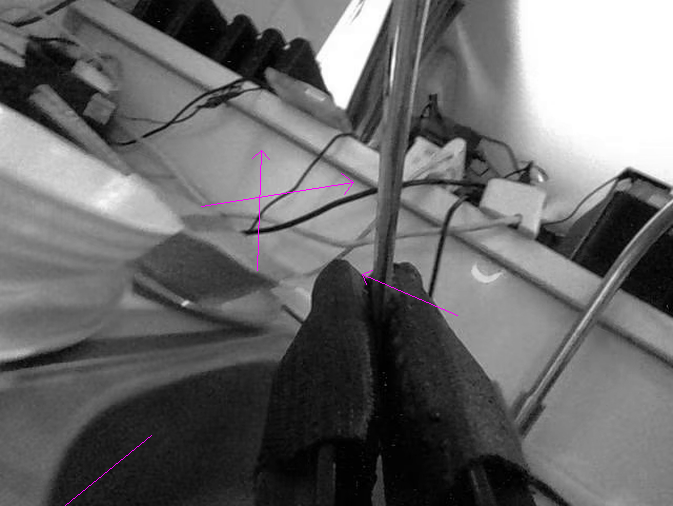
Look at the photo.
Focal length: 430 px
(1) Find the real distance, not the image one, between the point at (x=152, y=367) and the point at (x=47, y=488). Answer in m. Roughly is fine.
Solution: 0.11 metres
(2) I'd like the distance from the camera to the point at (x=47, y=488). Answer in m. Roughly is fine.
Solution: 0.14 metres
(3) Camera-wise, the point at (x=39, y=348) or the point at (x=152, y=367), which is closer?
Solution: The point at (x=39, y=348)
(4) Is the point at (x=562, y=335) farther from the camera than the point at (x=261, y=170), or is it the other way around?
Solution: The point at (x=261, y=170)
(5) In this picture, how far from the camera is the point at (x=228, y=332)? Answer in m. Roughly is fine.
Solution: 0.37 metres
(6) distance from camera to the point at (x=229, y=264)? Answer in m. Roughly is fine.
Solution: 0.33 metres
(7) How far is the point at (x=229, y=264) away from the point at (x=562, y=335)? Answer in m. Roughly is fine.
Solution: 0.38 metres
